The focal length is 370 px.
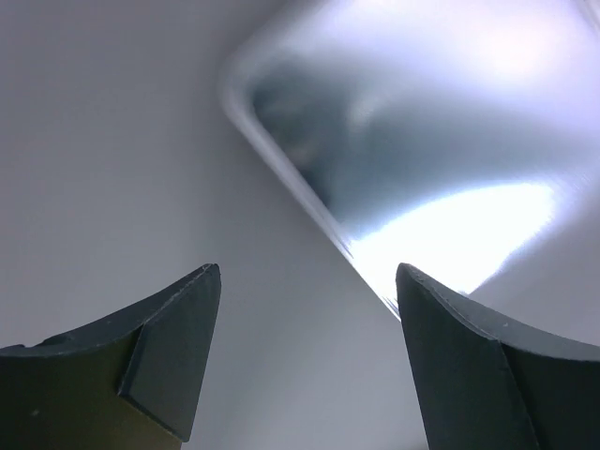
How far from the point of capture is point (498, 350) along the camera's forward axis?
68mm

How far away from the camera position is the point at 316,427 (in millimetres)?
242

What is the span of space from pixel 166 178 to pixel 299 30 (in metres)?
0.105

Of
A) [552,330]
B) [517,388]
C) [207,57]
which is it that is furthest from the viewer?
[552,330]

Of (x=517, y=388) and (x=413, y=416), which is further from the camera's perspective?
(x=413, y=416)

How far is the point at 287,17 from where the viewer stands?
7.24 inches

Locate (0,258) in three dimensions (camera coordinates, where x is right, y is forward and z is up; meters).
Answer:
(-0.177, 0.211, -0.019)

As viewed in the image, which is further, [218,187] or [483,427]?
[218,187]

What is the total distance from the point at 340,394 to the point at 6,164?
0.781 ft

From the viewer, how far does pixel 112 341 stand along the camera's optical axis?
72 millimetres

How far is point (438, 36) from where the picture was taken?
0.187 m

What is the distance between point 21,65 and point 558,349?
0.250m

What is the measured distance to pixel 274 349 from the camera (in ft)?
0.743

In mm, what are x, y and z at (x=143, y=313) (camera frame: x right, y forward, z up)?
(-41, 92, -22)

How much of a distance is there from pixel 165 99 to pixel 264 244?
9.4cm

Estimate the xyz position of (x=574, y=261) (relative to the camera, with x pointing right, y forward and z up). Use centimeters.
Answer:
(16.3, 22.0, -2.1)

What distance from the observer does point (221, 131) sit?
0.644ft

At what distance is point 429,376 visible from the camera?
107 millimetres

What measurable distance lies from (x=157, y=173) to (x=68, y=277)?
84 mm

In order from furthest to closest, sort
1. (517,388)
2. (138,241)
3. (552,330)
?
1. (552,330)
2. (138,241)
3. (517,388)

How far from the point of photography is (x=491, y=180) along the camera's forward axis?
0.673ft

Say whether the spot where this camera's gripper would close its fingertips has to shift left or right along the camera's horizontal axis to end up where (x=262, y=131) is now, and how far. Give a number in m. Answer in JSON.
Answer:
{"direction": "left", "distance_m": 0.023}

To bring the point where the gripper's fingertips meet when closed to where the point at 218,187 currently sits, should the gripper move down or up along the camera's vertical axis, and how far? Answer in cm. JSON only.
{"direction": "up", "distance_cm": 4.1}

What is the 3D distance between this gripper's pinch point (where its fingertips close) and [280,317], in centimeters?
8.2

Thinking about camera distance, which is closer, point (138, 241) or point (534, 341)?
point (534, 341)

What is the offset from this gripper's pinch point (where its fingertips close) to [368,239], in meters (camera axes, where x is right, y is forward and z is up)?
(0.036, 0.062, 0.011)
